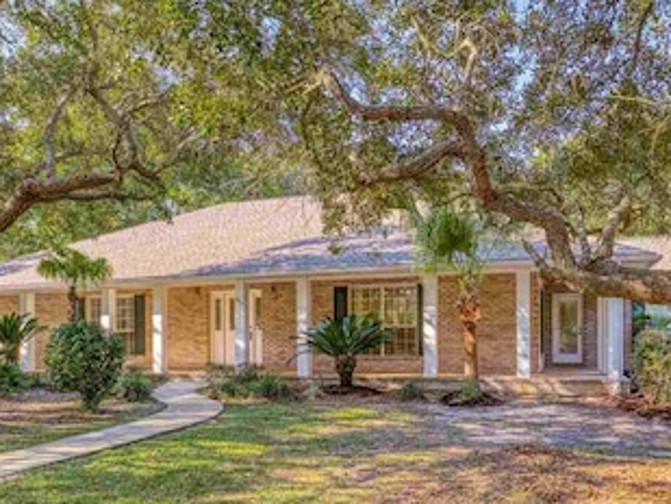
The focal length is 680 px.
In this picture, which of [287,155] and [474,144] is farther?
[287,155]

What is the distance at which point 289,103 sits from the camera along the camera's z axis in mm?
7315

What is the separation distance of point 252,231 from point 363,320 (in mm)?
6004

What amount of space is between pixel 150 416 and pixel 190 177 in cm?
501

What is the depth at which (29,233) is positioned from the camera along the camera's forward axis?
707 inches

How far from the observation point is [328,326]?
45.7 feet

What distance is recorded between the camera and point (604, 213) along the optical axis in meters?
11.5

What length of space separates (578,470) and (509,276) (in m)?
8.31

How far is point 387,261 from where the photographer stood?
572 inches

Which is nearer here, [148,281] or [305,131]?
[305,131]

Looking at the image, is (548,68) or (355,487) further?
(548,68)

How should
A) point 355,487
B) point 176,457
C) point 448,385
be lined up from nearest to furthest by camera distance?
1. point 355,487
2. point 176,457
3. point 448,385

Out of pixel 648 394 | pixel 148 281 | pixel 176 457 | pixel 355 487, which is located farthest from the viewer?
pixel 148 281

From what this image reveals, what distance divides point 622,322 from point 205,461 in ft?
30.0

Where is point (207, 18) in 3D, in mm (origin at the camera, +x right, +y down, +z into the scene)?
(-1147, -2085, 6529)

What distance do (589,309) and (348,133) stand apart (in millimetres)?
11036

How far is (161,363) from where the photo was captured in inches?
677

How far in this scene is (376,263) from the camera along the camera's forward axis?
14.4 m

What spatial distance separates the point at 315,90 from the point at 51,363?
7107 mm

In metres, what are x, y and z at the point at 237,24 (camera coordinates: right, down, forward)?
(-0.85, -1.98, 6.37)

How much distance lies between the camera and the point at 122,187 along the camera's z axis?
13.3 metres

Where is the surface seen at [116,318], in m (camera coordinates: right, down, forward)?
(-6.11, 1.92, 19.28)

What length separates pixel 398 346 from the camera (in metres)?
15.7
